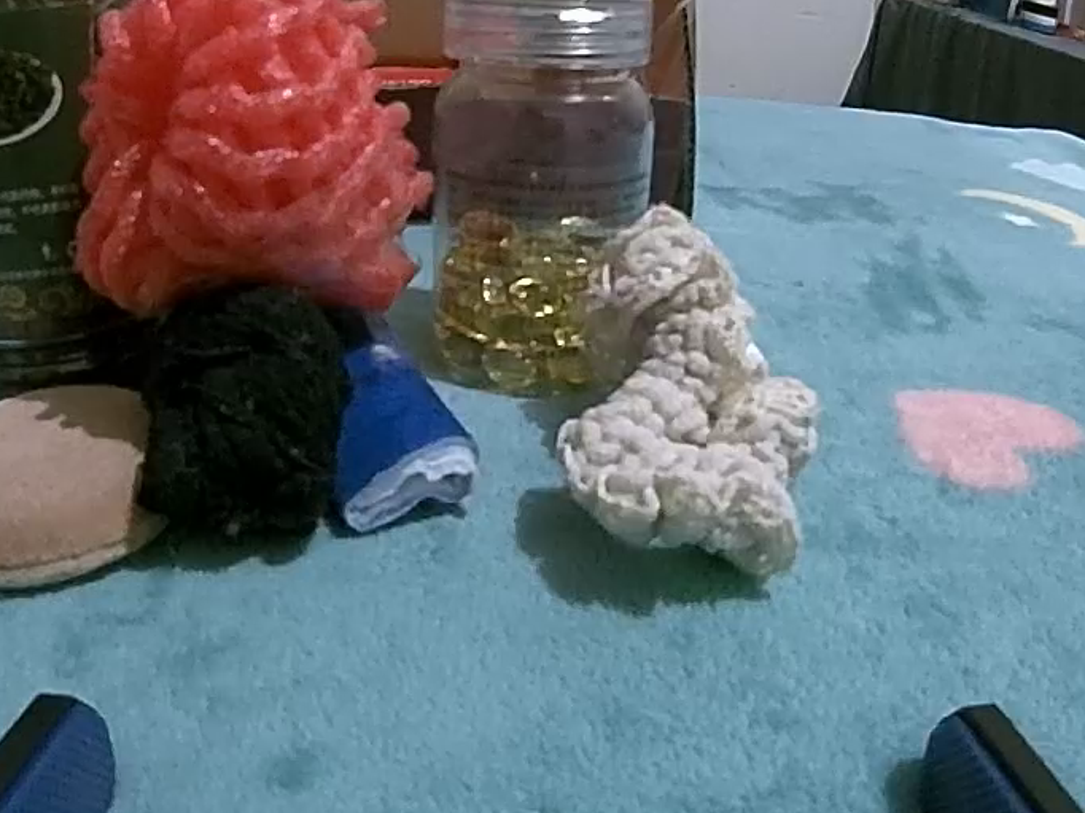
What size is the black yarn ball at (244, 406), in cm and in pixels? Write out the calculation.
Physical size ≈ 3.8 cm
Edge pixels: (242, 543), (246, 287)
Size in pixels = √((246 - 242)² + (543 - 287)²) = 256 px
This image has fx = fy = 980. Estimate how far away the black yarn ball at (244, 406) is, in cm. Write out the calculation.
Depth = focal length × physical size / size in pixels = 980 × 3.8 / 256 = 14.5 cm
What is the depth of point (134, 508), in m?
0.140
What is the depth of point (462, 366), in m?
0.199
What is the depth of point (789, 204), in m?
0.324
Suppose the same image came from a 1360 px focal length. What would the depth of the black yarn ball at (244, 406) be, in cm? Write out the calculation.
Depth = focal length × physical size / size in pixels = 1360 × 3.8 / 256 = 20.2 cm
